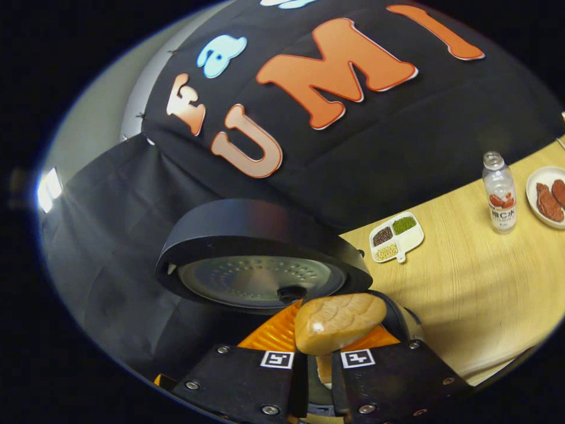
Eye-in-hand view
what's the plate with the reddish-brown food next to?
it's next to the clear bottle with the white cap.
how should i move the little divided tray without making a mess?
keep it level and move it slowly so the small bits in its compartments don't spill or mix.
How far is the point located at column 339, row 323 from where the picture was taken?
About 6.9cm.
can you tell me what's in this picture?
a fisheye view of a gripper with orange fingers holding a piece of bread by an open round black appliance, with a divided tray, a bottle and a plate of food on a light wood table and big letters on a black cloth behind.
